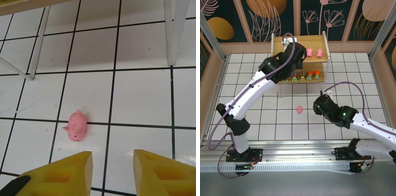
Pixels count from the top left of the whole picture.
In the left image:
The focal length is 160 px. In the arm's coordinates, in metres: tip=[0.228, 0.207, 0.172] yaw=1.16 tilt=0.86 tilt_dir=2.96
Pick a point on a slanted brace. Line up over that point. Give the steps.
Slanted brace: pixel (39, 45)
Going straight down, the gripper lands at: (141, 160)
Error right in the image ≈ -0.208 m
Error up in the image ≈ 0.251 m
Image right, in the arm's axes = (cos(yaw), sin(yaw)) = (cos(1.16), sin(1.16)) = (0.399, 0.917)
Image up, in the arm's axes = (-sin(yaw), cos(yaw)) = (-0.917, 0.399)
Move = error right × image right + error up × image up = -0.208 × (0.399, 0.917) + 0.251 × (-0.917, 0.399) = (-0.313, -0.091) m
New position = tip + move = (0.228, 0.207) + (-0.313, -0.091) = (-0.085, 0.116) m
Length of the move = √((-0.313)² + (-0.091)²) = 0.326 m
Lined up before moving (within 0.02 m)? 0.326 ≥ 0.02, so no
